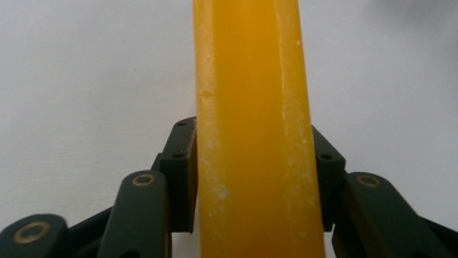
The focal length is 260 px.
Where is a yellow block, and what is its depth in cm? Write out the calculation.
Location: (262, 246)
Endpoints: (199, 147), (311, 143)
Size in pixels = sqrt((311 - 199)^2 + (147 - 143)^2) = 112 px
Actual size ≈ 3.2 cm
Distance = focal length * actual size / size in pixels = 260 * 3.2 / 112 = 7.4 cm
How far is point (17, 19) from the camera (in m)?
0.14
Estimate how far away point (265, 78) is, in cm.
7.5
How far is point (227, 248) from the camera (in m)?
0.07
